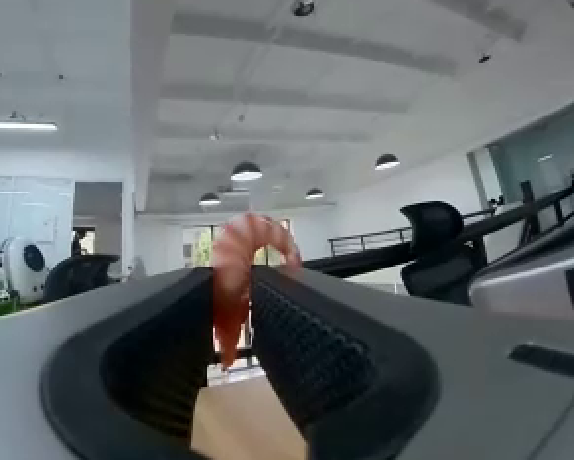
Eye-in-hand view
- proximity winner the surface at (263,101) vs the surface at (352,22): the surface at (352,22)
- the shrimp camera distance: 12 cm
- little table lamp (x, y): not visible
